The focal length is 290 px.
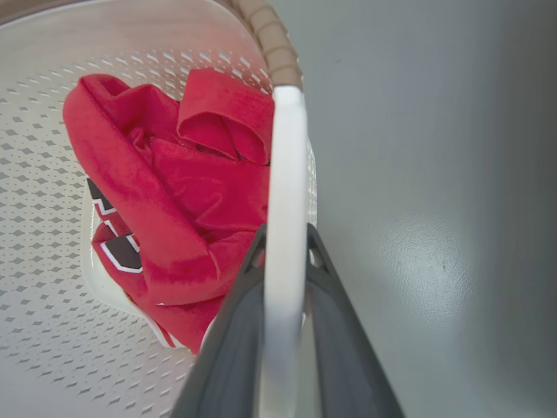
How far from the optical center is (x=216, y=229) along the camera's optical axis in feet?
0.561

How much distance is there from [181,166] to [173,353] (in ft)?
0.445

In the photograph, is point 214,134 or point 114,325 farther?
point 114,325

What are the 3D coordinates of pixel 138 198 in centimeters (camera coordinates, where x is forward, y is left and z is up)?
(15.6, 7.8, 0.6)

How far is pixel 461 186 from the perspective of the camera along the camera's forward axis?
0.198 meters

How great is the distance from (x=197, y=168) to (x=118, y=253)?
0.087 metres

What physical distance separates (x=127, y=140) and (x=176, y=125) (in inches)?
1.18

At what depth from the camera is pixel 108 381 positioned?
183 mm

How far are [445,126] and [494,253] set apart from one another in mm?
94

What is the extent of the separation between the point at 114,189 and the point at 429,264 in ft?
0.691

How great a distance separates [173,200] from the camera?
0.166m

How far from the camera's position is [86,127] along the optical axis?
15.8cm

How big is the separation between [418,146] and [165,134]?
0.573ft

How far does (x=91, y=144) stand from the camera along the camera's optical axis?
15.8 centimetres

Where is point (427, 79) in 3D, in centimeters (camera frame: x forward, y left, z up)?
(20.3, -10.7, 9.3)

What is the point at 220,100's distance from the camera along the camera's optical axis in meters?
0.155

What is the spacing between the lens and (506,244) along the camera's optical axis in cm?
19.2

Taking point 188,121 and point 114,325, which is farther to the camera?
point 114,325

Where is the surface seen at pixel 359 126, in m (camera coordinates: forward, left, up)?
(0.216, -0.061, 0.062)

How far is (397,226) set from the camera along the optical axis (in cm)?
20.8
